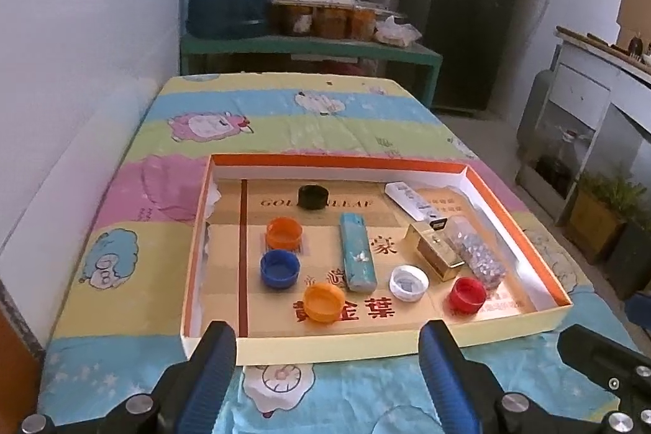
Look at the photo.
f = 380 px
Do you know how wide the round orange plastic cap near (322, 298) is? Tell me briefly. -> That'd be about 29 millimetres.
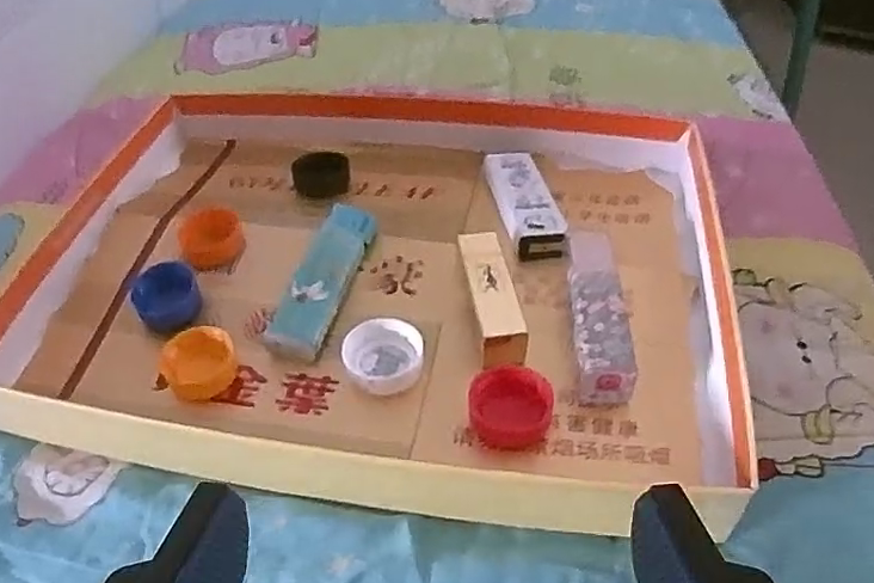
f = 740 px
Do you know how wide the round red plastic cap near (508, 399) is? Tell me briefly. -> That'd be about 30 millimetres.
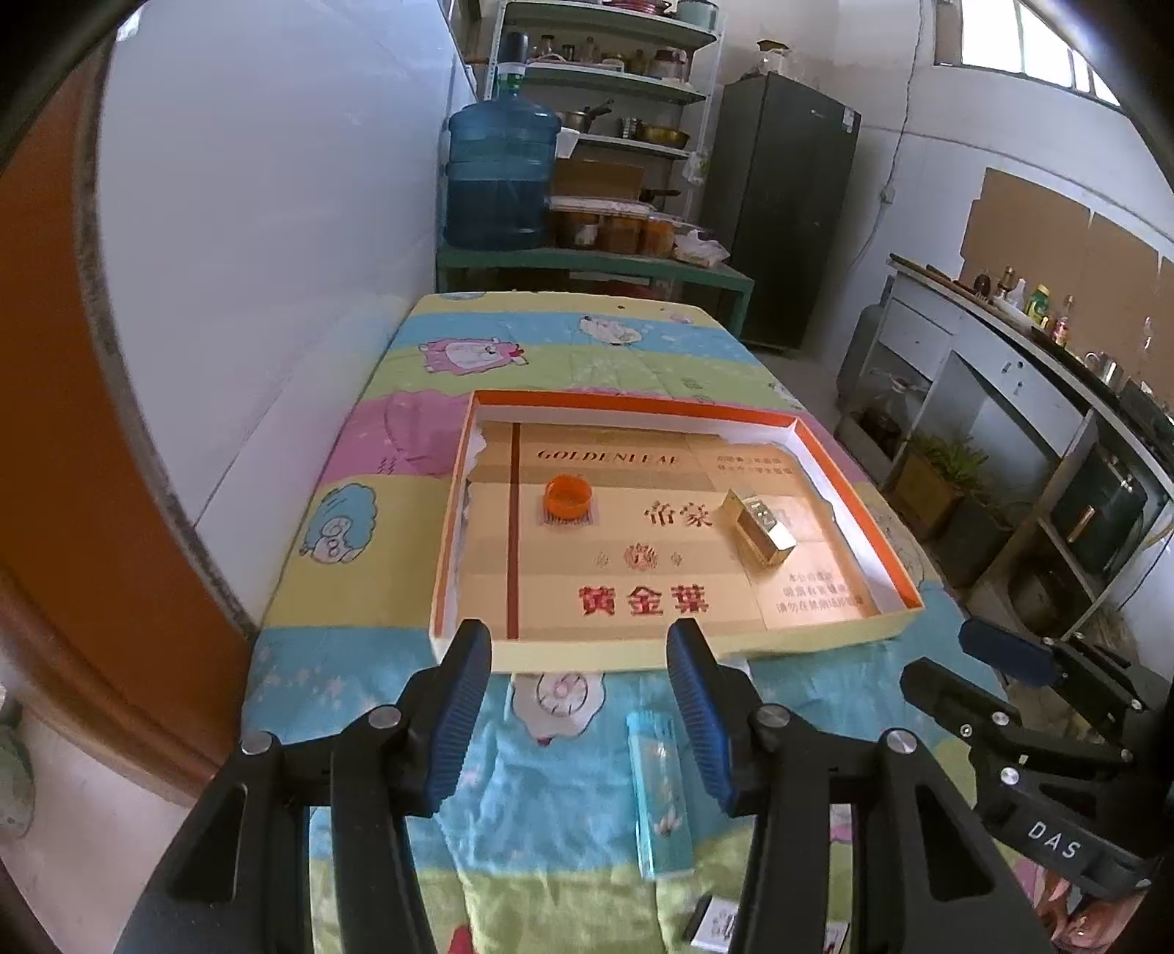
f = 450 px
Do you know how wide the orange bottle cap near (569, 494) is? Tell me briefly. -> That'd be about 30 millimetres.
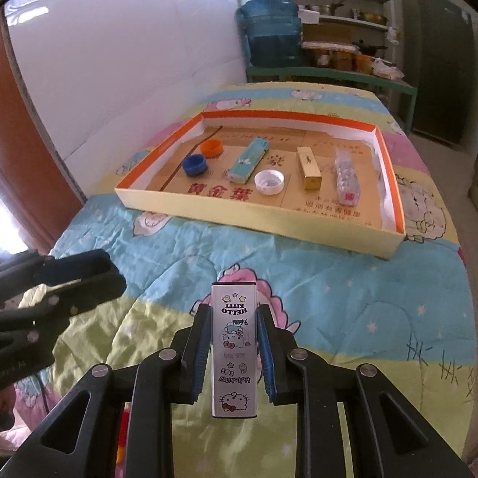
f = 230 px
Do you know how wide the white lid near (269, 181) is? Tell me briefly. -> That'd be about 31 millimetres.
